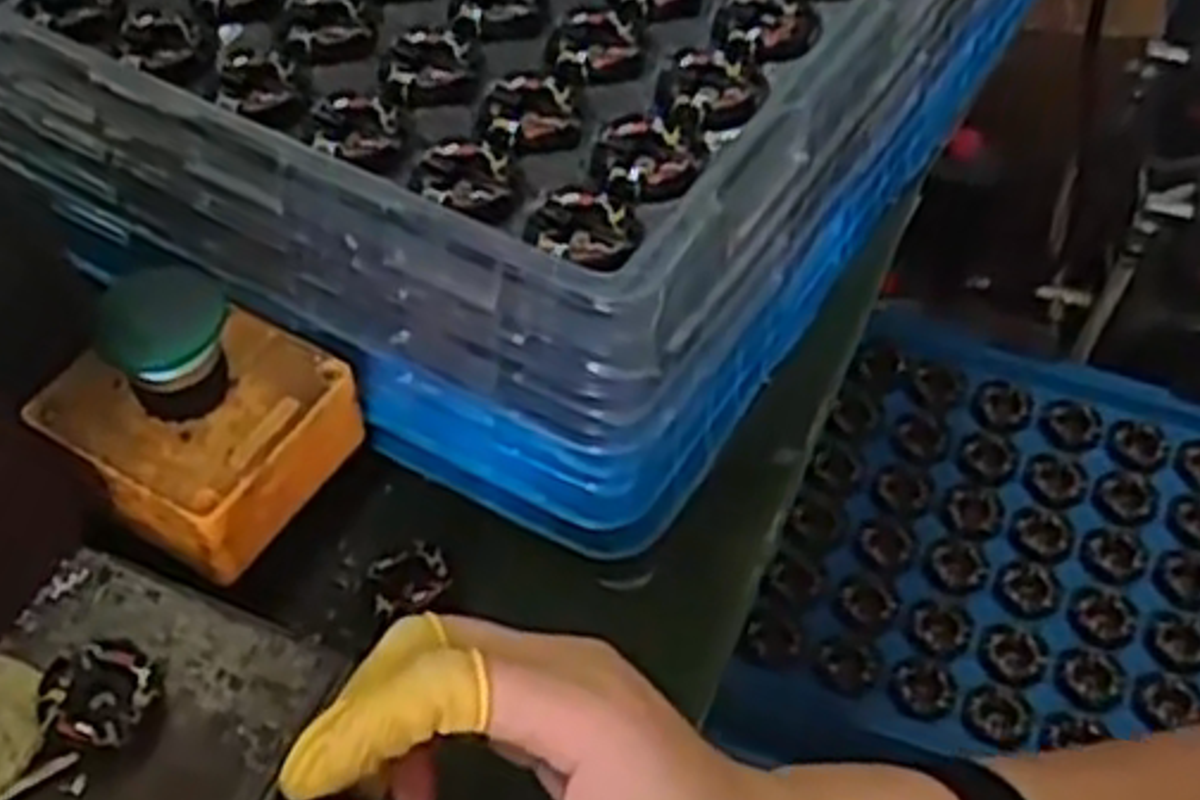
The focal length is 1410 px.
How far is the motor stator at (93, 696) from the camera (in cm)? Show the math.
Opposite edges: (38, 696), (164, 696)
Physical size ≈ 3.3 cm
Size in pixels = 164 - 38 = 126 px
Distance from the camera = focal length * physical size / size in pixels = 1410 * 3.3 / 126 = 36.9 cm
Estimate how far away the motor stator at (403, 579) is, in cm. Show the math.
Opposite edges: (366, 593), (450, 568)
Physical size ≈ 2.8 cm
Size in pixels = sqrt((450 - 366)^2 + (593 - 568)^2) = 88 px
Distance from the camera = focal length * physical size / size in pixels = 1410 * 2.8 / 88 = 44.9 cm
